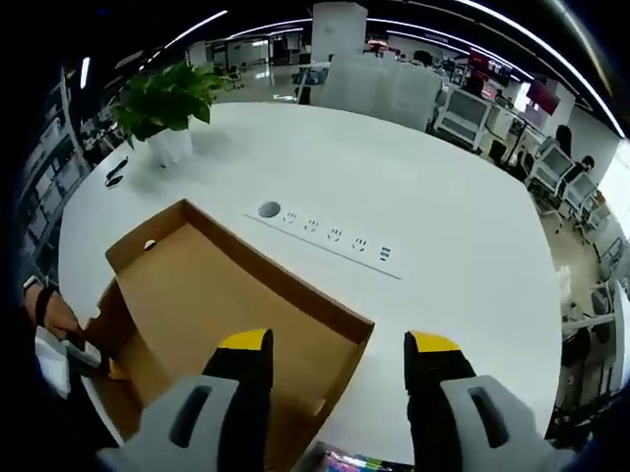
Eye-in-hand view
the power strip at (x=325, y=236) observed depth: 33.1 centimetres
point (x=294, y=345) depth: 17.4 centimetres
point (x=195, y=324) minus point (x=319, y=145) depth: -34.9 centimetres
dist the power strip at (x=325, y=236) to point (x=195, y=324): 23.0 centimetres
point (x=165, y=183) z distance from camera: 41.9 centimetres
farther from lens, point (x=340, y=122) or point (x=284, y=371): point (x=340, y=122)
